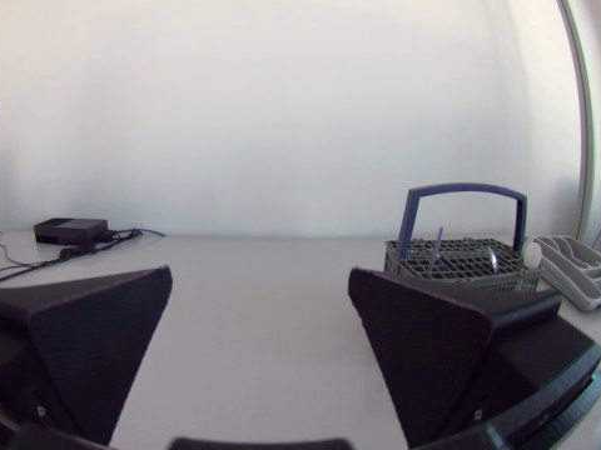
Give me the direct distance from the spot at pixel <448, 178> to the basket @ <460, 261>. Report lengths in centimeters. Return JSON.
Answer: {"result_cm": 58.6}
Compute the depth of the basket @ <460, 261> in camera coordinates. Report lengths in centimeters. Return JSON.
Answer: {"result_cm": 33.4}
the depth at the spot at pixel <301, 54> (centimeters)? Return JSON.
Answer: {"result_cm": 69.2}
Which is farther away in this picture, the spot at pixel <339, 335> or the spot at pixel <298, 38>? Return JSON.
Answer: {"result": "spot at pixel <298, 38>"}
